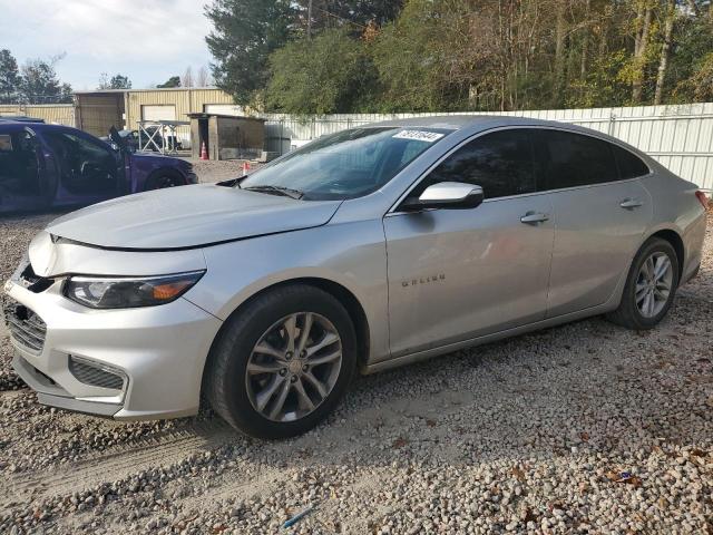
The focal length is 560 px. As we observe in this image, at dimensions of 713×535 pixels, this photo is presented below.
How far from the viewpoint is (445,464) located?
2668 millimetres

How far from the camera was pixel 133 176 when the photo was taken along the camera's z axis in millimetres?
9211

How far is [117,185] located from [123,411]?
747 cm

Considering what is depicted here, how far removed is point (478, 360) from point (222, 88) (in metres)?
37.6

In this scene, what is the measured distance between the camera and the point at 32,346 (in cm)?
265

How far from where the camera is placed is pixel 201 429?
2.93 metres

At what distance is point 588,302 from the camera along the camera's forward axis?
4.00m

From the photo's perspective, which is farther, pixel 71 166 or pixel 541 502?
pixel 71 166

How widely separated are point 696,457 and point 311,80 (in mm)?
26082

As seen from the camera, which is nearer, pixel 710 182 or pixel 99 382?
pixel 99 382

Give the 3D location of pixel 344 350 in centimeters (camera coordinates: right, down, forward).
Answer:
(-6, 43, 289)

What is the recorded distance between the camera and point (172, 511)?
7.63 ft

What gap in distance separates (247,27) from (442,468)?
3853cm

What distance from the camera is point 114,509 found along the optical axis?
2.33 m

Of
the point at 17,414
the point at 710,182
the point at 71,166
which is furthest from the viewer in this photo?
the point at 710,182

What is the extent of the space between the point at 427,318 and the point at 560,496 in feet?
3.64

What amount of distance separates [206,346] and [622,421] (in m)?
2.23

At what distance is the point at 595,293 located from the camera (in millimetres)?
4004

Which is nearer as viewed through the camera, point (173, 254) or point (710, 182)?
point (173, 254)

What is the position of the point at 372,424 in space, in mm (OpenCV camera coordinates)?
(86, 837, 3014)

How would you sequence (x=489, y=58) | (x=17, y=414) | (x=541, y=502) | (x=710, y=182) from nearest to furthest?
(x=541, y=502), (x=17, y=414), (x=710, y=182), (x=489, y=58)

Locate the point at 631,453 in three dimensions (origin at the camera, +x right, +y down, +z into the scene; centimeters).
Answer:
(135, 91, 277)

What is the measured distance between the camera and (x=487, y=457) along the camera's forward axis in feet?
8.93
